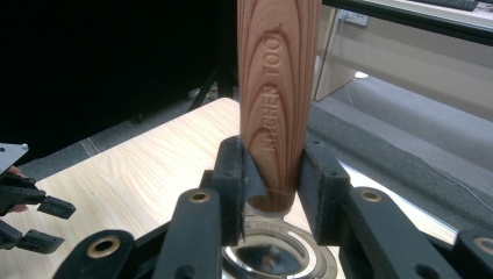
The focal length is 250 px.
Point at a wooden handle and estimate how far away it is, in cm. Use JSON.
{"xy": [278, 22], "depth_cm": 7.2}
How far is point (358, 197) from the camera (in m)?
0.070
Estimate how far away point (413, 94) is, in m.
1.715
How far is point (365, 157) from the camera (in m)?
1.292
